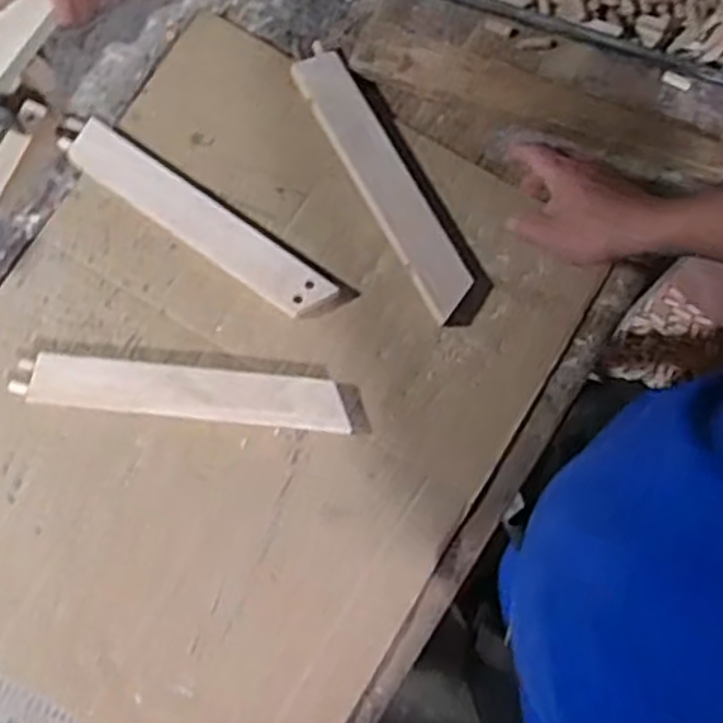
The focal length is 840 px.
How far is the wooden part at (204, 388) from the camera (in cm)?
76.1
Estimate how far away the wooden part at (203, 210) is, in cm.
79.2
